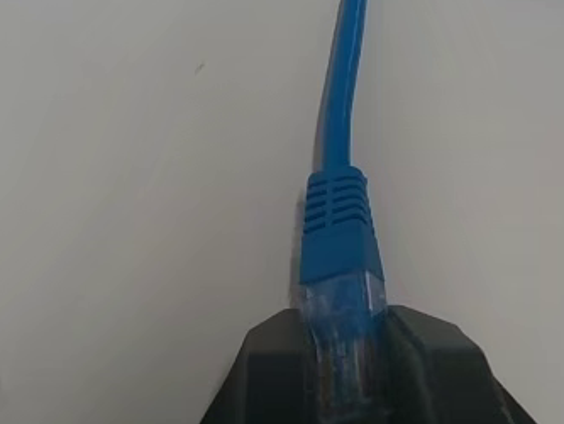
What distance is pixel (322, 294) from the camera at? Roughly 3.9 inches.
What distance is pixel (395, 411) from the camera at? Roughly 3.2 inches.
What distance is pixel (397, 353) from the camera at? Roughly 3.2 inches.
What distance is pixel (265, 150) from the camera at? Roughly 5.1 inches.
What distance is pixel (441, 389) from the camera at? Roughly 2.8 inches.
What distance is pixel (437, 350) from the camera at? Roughly 3.0 inches.
